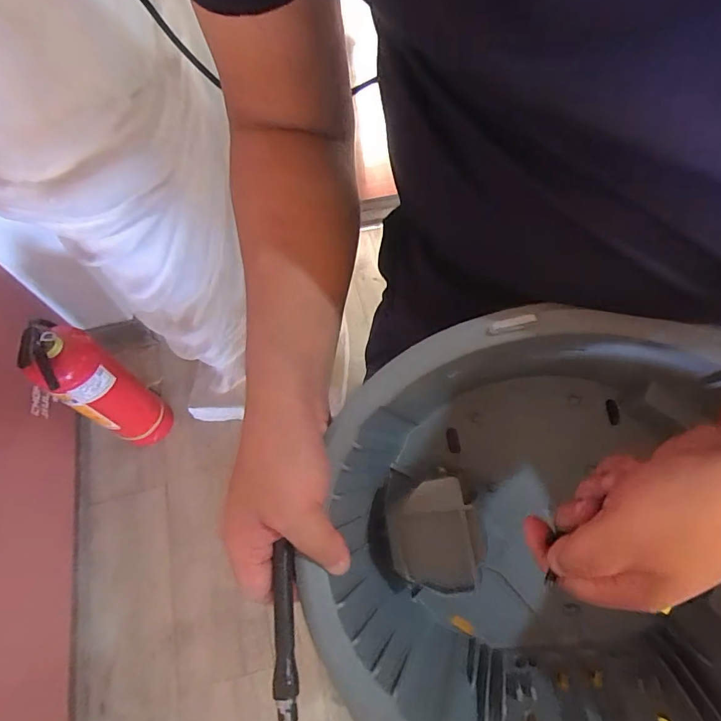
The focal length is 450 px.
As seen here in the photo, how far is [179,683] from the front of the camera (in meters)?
0.955

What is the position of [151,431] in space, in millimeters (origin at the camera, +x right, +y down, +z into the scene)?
(-512, 179, 1147)

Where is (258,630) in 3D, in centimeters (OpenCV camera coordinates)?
(-23.4, 63.2, 103.9)

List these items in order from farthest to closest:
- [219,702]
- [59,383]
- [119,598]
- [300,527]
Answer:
[119,598] → [219,702] → [59,383] → [300,527]

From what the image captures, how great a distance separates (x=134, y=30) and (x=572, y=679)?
2.429 ft

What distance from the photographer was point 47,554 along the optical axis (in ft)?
3.583

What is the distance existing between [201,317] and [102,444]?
0.567 metres

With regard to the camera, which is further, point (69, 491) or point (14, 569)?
point (69, 491)

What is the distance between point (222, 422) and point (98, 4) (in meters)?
0.892

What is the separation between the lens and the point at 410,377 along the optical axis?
28.1cm

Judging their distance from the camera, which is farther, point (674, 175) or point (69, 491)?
point (69, 491)

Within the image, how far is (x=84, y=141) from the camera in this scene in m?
0.475

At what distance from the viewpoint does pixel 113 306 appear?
128.5 centimetres

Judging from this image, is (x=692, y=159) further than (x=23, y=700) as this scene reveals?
No

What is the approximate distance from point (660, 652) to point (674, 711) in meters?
0.034

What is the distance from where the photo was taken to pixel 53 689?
1.082 m

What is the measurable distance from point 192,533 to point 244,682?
0.346 metres

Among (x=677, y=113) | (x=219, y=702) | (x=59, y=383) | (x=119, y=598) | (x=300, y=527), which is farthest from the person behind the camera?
(x=119, y=598)

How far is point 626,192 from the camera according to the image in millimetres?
184

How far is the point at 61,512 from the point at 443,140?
1.266m

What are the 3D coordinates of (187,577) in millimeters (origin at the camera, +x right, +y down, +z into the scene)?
(-391, 497, 1033)

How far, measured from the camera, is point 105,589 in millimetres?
1055

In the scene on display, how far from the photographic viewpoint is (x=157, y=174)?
553 millimetres
